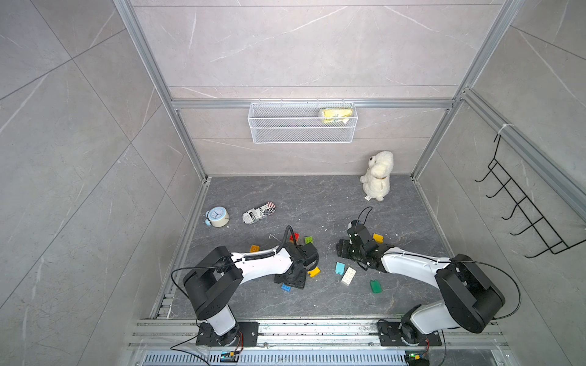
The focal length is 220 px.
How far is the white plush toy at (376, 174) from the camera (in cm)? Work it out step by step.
Opposite edges: (372, 198), (379, 151)
Physical span ~ 22.6 cm
Span in pixels = sqrt((379 - 372)**2 + (198 - 151)**2) = 48 px
Depth = focal length * physical span / span in pixels = 220 * 22.6 / 48 = 103.6 cm
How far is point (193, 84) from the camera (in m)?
0.90
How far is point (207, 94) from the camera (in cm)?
91.9
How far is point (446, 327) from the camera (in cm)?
54.0
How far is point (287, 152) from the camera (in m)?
1.16
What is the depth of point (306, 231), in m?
1.01
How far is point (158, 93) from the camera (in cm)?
88.1
